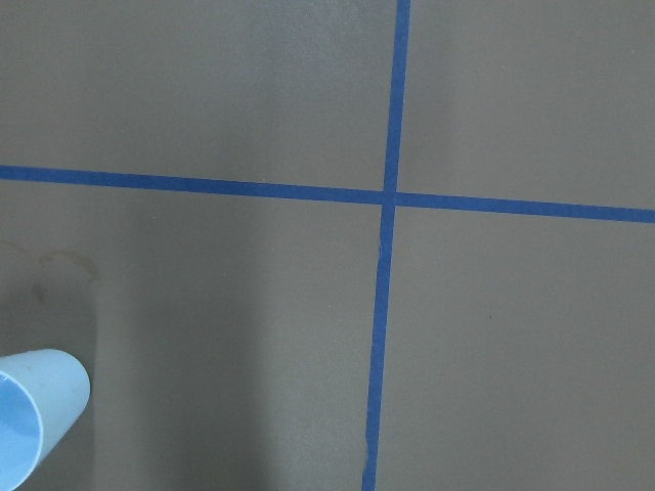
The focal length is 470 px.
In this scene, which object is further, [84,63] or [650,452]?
[650,452]

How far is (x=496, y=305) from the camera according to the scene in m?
0.355

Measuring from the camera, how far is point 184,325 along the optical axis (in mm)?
344

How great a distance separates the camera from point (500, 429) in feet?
1.176

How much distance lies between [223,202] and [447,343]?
196 mm

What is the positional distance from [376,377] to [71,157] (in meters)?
0.273

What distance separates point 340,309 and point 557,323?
6.50 inches

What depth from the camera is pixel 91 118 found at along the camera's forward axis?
0.336 metres

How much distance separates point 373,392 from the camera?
353 mm

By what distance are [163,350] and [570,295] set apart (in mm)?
306

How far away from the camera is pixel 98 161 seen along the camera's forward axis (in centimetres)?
33.7

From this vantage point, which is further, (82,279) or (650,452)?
(650,452)

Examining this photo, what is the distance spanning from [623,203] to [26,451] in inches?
17.88

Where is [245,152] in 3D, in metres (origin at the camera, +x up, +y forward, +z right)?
(0.066, 0.342, -0.060)

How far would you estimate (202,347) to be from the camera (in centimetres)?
34.5

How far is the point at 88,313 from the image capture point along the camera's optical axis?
1.119 ft

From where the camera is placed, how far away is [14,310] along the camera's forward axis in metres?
0.339

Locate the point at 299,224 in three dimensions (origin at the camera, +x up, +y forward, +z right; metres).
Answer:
(0.014, 0.345, -0.021)

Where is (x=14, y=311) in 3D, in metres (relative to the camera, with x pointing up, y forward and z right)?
(-0.049, 0.339, -0.225)

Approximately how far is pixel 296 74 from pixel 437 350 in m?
0.229
